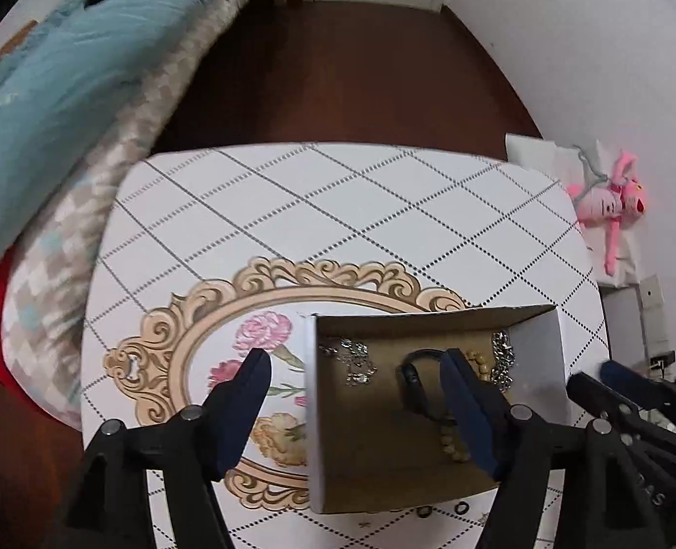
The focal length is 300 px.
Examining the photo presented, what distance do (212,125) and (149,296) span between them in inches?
34.92

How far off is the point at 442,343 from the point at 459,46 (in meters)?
1.733

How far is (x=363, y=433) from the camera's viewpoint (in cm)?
20.8

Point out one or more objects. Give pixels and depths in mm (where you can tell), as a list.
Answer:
- silver chain (354, 360)
- black band (414, 375)
- beaded bracelet (453, 445)
- teal blanket (56, 77)
- white diamond-pattern table (331, 214): 271 mm
- open cardboard box (554, 352): 174 mm

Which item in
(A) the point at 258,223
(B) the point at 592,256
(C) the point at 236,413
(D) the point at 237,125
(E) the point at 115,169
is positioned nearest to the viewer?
(C) the point at 236,413

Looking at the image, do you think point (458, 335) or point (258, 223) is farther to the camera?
point (258, 223)

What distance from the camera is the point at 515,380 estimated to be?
0.713ft

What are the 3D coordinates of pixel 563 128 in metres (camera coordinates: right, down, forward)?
(0.765, -0.503, 0.720)

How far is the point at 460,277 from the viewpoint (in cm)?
25.6

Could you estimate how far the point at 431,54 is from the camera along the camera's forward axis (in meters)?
1.131

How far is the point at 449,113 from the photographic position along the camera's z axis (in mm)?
972

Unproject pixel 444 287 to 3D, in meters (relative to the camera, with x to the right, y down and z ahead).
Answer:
(0.093, 0.012, 0.252)

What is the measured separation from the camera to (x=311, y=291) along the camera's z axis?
0.808 ft

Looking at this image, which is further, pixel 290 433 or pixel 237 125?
pixel 237 125

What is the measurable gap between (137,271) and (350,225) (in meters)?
0.211

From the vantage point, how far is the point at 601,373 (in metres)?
0.218

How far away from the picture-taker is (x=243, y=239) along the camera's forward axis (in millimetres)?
260

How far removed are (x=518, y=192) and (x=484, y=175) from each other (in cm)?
4.7
